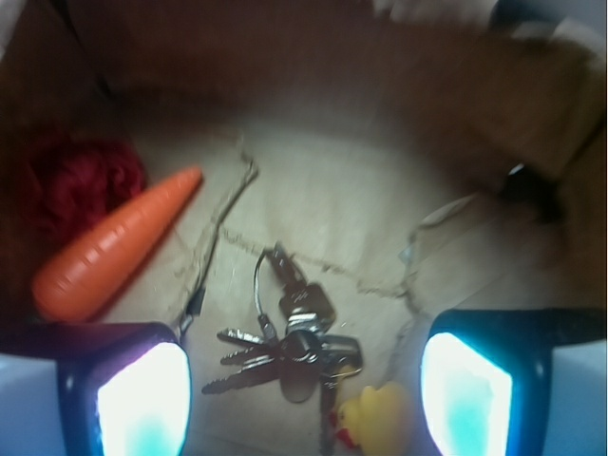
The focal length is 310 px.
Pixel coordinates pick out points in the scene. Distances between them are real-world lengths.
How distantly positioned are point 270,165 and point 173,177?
0.170 ft

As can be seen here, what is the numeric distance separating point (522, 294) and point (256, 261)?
135mm

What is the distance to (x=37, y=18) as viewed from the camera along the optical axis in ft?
0.33

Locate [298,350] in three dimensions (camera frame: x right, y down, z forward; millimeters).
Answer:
(5, 54, 143)

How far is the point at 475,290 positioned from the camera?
15.6 cm

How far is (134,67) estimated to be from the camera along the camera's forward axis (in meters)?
0.16

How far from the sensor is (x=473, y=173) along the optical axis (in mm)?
170

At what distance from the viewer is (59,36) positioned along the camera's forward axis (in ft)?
0.38

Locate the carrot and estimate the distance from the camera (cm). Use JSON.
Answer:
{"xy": [114, 253], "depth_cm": 13.6}

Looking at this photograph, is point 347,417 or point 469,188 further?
point 469,188

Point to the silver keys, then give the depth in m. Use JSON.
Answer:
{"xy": [290, 348], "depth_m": 0.144}

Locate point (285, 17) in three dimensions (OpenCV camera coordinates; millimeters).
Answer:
(-2, -93, 132)

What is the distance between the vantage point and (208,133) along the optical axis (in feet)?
0.57

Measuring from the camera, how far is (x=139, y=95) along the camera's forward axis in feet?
0.57

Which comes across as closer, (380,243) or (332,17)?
(332,17)

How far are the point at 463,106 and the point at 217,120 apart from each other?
12.6cm

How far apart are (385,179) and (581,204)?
89 millimetres

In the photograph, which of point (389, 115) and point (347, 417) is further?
point (389, 115)

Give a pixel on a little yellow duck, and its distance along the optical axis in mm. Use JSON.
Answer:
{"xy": [376, 422], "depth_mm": 125}

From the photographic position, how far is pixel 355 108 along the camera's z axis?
17.2cm
